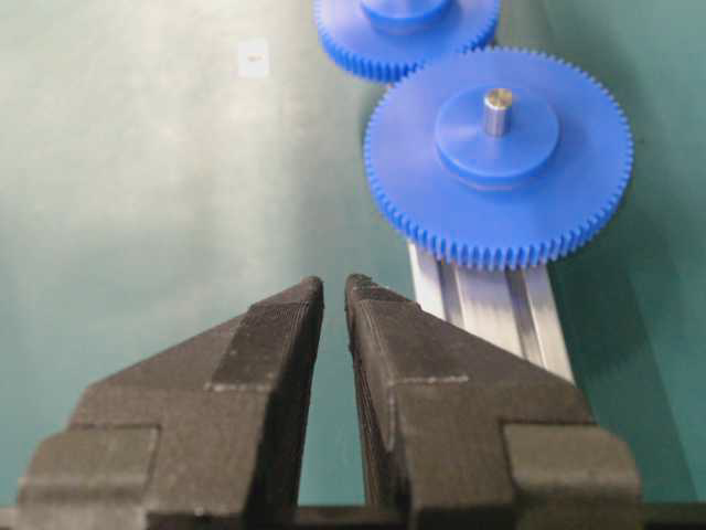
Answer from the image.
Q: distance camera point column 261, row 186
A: 15.8 inches
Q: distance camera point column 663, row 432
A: 12.1 inches
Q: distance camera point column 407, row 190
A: 12.7 inches
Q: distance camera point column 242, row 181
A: 15.9 inches
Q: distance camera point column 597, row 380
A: 12.7 inches
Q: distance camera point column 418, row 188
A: 12.7 inches
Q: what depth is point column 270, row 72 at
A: 17.5 inches
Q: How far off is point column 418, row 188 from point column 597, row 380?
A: 4.6 inches
